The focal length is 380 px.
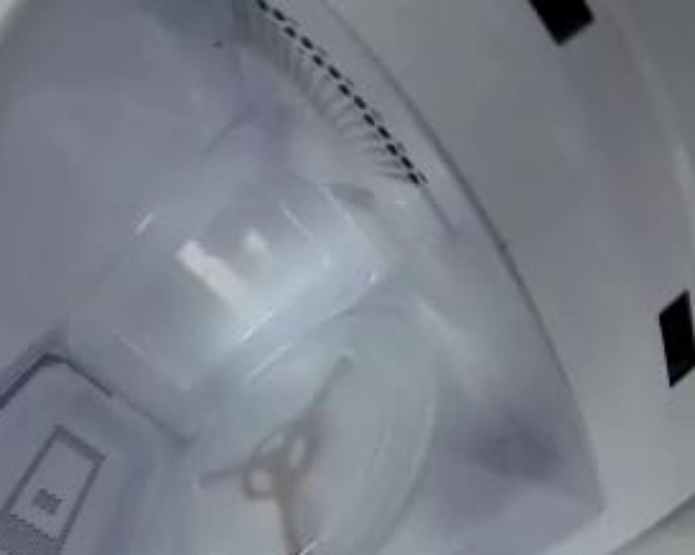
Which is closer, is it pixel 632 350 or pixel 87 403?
pixel 632 350

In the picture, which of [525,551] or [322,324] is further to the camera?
[322,324]

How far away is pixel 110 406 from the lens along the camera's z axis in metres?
0.298

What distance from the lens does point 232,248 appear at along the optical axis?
0.317 meters

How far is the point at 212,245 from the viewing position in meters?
0.312

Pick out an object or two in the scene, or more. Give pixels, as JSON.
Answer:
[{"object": "clear glass turntable plate", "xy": [324, 408]}, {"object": "three-armed hub", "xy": [276, 477]}]

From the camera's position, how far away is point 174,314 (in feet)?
1.060

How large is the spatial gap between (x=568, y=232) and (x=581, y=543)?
10.2 centimetres

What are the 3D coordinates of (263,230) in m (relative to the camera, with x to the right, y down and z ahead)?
(-0.067, -0.040, 0.318)

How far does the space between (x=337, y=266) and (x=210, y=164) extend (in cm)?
13.0

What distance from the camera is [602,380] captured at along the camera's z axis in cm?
7.4

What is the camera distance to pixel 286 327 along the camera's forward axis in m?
0.345

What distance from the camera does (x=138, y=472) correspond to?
10.80 inches

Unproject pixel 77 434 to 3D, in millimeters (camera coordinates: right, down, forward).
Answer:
(-221, 118, 249)

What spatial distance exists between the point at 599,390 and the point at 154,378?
0.358 meters

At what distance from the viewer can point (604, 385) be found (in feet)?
0.245

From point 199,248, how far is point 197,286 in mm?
34

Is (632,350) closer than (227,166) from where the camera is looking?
Yes
